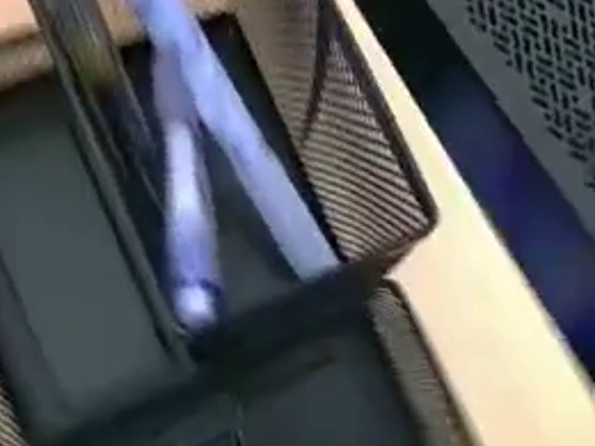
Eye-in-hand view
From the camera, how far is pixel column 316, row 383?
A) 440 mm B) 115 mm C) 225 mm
C) 225 mm
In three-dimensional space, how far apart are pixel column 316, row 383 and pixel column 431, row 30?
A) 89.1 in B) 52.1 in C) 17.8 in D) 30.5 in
C) 17.8 in
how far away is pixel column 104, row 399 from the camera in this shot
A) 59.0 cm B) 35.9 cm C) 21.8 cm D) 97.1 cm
C) 21.8 cm
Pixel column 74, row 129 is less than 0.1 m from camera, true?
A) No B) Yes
A) No
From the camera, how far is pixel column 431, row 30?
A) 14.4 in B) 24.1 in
B) 24.1 in
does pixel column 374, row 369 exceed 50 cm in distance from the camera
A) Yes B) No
B) No
